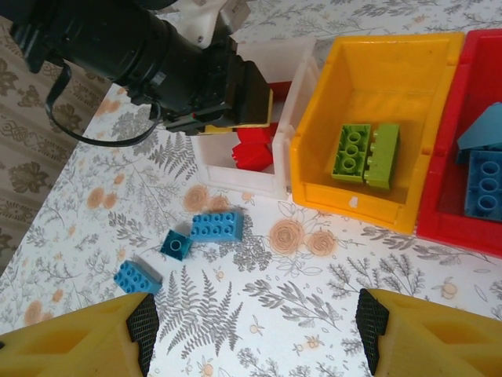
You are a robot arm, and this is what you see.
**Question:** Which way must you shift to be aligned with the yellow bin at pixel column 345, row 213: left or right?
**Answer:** right

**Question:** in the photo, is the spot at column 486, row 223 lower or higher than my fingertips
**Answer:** higher

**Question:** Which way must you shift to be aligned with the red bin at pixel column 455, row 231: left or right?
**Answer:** right

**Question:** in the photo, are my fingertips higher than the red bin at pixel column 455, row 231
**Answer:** no

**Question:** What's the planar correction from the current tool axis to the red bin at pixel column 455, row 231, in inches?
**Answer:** right: 6.4 inches, then down: 2.5 inches

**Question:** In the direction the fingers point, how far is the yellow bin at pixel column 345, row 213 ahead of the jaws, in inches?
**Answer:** 7.4 inches

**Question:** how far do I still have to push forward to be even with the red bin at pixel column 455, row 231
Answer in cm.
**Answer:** 13.6 centimeters

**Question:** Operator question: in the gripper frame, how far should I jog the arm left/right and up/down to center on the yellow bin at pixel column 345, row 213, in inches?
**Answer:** right: 3.5 inches, then down: 3.0 inches

